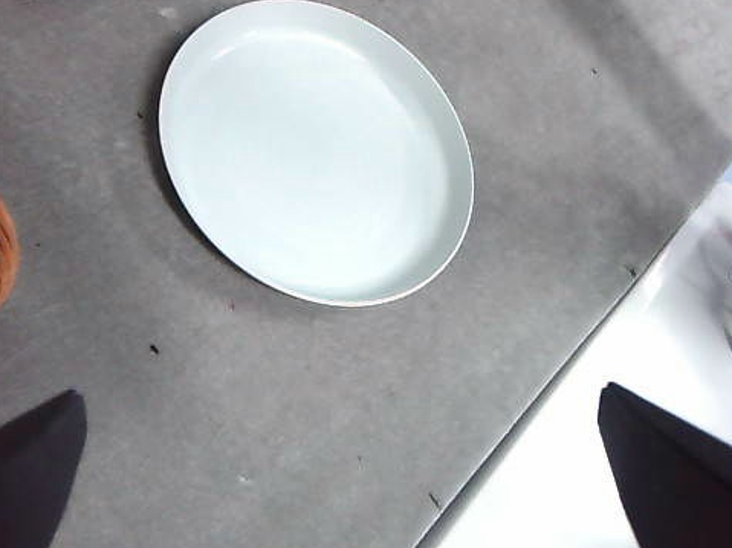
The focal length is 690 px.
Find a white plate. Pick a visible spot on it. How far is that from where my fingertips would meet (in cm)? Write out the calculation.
Where the fingertips would meet: pixel (350, 405), depth ≈ 12.3 cm
White plate: pixel (314, 145), depth ≈ 39.7 cm
Forward = object depth − fingertip depth = 39.7 − 12.3 = 27.4 cm
Right of the fingertips ≈ -1.9 cm
Down from the fingertips ≈ -8.3 cm
Distance = √(forward² + right² + down²) = √(27.4² + (-1.9)² + (-8.3)²) = 28.7 cm
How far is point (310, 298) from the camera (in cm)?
35.1
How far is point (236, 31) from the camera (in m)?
0.393
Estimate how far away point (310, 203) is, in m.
0.382
